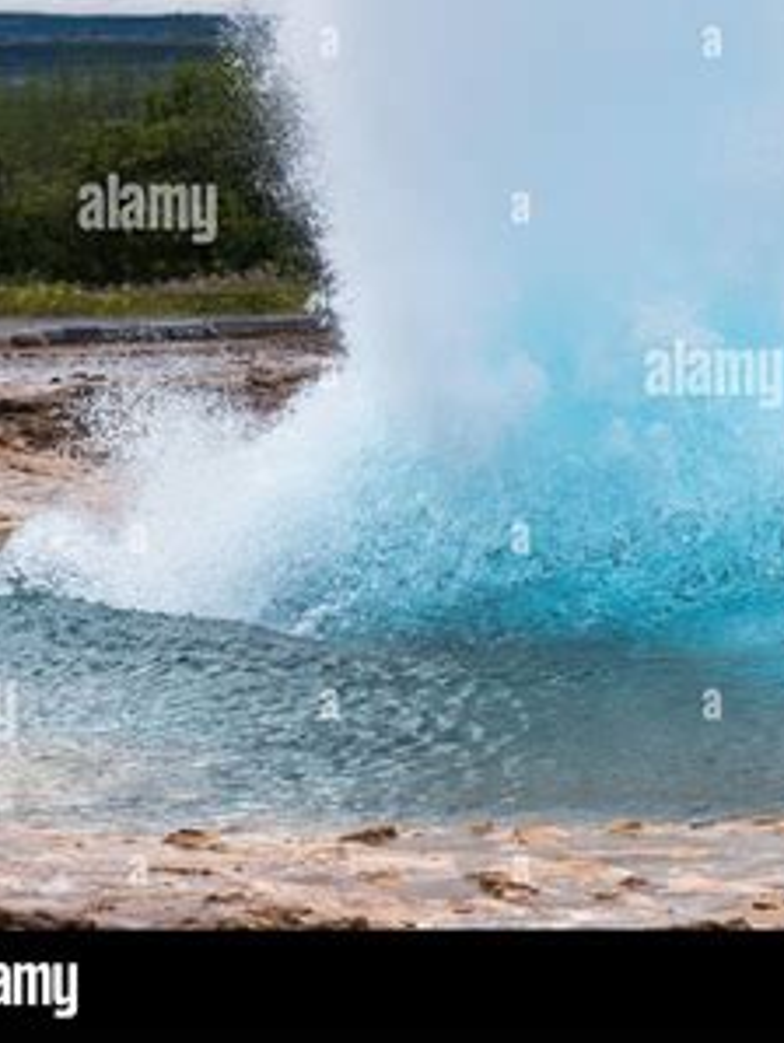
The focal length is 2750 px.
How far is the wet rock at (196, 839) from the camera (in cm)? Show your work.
Opposite edges: (162, 840), (222, 840)
Actual size ≈ 17.2 cm
Size in pixels = 222 - 162 = 60 px
Distance = focal length × actual size / size in pixels = 2750 × 17.2 / 60 = 788.3 cm
